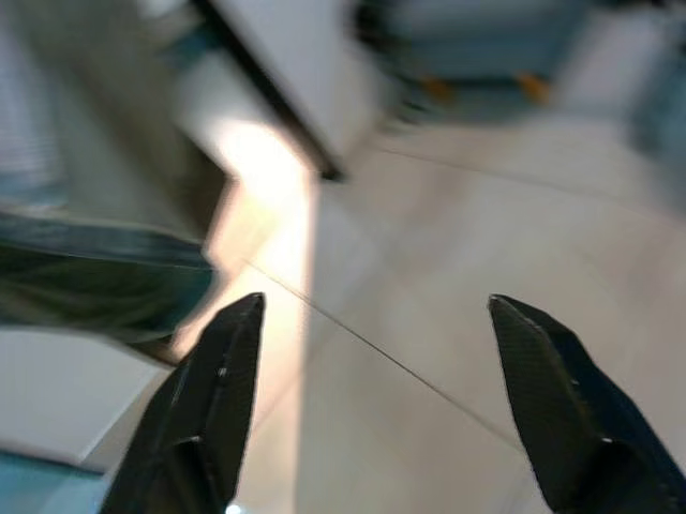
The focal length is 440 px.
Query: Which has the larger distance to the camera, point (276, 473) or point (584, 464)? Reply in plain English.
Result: Point (276, 473) is deeper.
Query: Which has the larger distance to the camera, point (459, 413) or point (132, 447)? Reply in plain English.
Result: Point (459, 413) is deeper.
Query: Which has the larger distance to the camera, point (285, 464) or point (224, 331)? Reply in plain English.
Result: Point (285, 464) is deeper.
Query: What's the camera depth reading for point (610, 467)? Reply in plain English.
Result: Approximately 0.07 m.
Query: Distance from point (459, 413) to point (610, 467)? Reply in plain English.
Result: It comes to 0.80 m.
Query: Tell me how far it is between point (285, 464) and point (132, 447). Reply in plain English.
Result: 0.94 m or so.
